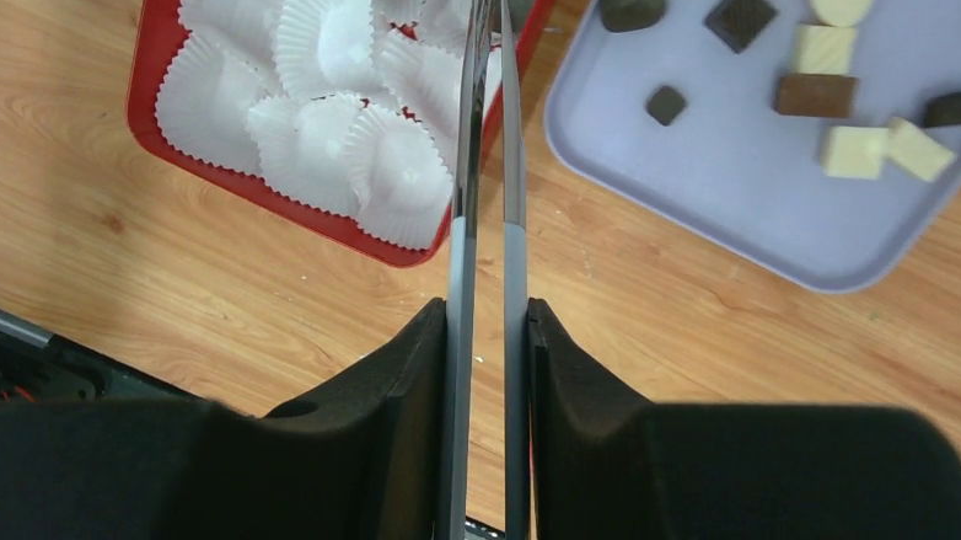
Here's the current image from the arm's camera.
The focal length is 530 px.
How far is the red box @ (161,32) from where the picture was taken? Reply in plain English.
Estimated at 27.9 centimetres.
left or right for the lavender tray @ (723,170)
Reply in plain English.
Right, as far as I can tell.
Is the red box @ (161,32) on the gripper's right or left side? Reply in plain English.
Should be left.
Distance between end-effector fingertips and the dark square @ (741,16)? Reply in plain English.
Estimated at 21.8 centimetres.
